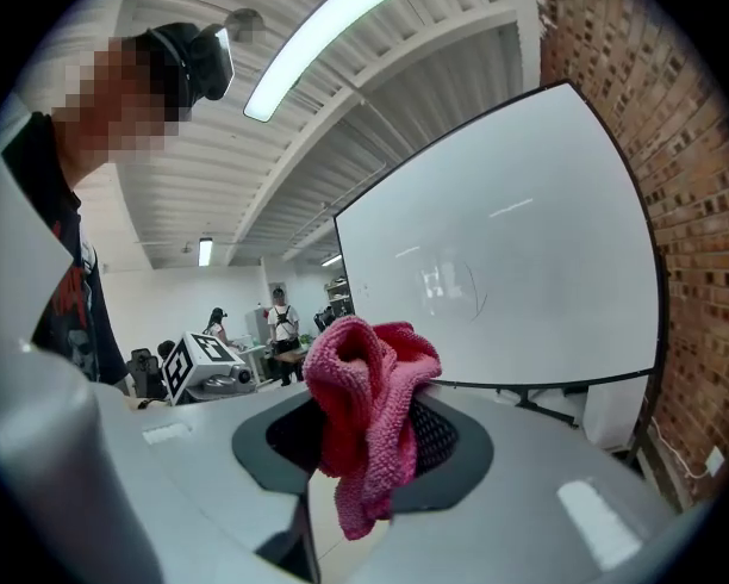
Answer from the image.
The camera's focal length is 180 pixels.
Guess how far the pink cloth at [361, 386] is from the lens. (Unit: centimetres) Use a full sentence.
Answer:
The camera sees the pink cloth at [361, 386] at a depth of 7.2 centimetres.
In this picture, how far from the camera is point [477, 297] in centimetres? Tell me briefly.
Answer:
Point [477, 297] lies at roughly 52.0 centimetres from the camera.
Tell me the distance from the camera to point [326, 259]. (Unit: centimetres) Use a full sentence.
Answer:
In this image, the depth of point [326, 259] is roughly 473.0 centimetres.
How far does the pink cloth at [361, 386] sit from point [377, 304] in centimetres? Use a full sentence.
Answer:
The pink cloth at [361, 386] lies at a distance from point [377, 304] of about 76.1 centimetres.
Which one's further back, point [479, 385] or point [377, 304]? Use a full sentence.
Answer:
Of point [479, 385] and point [377, 304], the one farther from the camera is point [377, 304].
At what distance from the camera does point [243, 248] appear in centimetres? Tell me briefly.
Answer:
Looking through the camera, point [243, 248] is about 343.6 centimetres away.
Which one's nearer, point [362, 213] or point [304, 322]? Use a full sentence.
Answer:
Of point [362, 213] and point [304, 322], the lower depth value goes to point [362, 213].
What's the as-the-crow-flies distance from point [304, 322] to point [477, 297] in centimetres? Use a full sentence.
Answer:
The direct distance between point [304, 322] and point [477, 297] works out to 456.2 centimetres.
